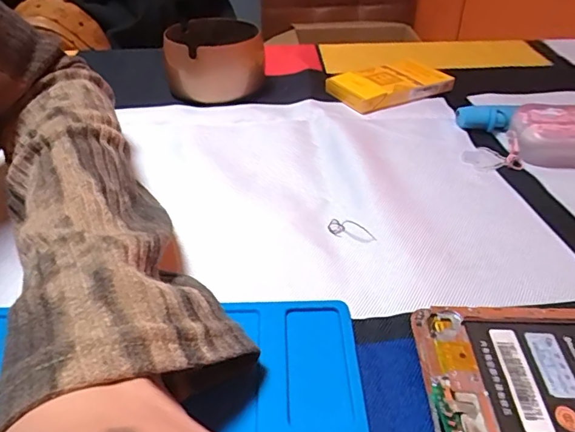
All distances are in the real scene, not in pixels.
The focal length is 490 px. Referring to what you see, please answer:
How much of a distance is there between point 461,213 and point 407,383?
130 mm

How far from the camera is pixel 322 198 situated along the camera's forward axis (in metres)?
0.31

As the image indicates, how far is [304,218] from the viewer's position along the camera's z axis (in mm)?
287

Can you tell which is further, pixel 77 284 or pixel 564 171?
pixel 564 171

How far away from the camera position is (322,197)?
1.022ft

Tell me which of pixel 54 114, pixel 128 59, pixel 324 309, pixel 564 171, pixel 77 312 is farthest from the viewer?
pixel 128 59

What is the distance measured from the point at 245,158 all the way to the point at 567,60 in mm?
375

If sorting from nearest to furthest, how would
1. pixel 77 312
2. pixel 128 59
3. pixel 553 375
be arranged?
pixel 77 312 < pixel 553 375 < pixel 128 59

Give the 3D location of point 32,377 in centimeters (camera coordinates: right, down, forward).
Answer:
(-7.6, 4.8, 14.5)

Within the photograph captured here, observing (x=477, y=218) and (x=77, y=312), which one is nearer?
(x=77, y=312)

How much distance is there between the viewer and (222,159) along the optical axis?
34.5 centimetres

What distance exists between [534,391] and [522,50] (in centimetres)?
43.4

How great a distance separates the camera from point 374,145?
0.36 meters

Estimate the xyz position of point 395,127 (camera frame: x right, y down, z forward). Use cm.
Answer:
(8.6, -7.1, 38.9)

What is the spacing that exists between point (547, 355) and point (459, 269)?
73 mm

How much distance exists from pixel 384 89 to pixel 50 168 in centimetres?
28.1

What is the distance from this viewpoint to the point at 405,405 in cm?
19.2

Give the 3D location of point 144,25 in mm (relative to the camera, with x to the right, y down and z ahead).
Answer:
(-274, -363, 933)

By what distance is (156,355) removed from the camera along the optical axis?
6.20 inches

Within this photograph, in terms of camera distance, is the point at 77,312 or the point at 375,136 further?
the point at 375,136

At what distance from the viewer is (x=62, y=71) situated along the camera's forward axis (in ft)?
0.97

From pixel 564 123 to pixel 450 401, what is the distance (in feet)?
0.79

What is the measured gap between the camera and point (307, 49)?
21.10 inches
